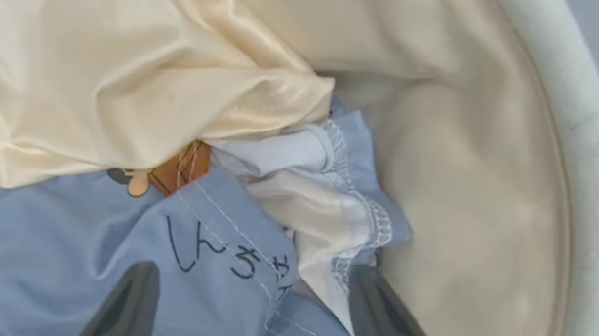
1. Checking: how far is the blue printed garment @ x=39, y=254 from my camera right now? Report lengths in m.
Maybe 0.139 m.
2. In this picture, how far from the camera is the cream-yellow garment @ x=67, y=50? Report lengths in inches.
Roughly 5.2 in from the viewpoint.
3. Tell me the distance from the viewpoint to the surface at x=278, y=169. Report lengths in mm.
Roughly 147 mm from the viewpoint.
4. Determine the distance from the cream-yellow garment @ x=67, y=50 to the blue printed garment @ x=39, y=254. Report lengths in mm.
roughly 61 mm
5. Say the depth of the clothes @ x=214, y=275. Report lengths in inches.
I'd estimate 5.3 in.
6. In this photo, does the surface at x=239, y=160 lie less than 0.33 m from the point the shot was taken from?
Yes.
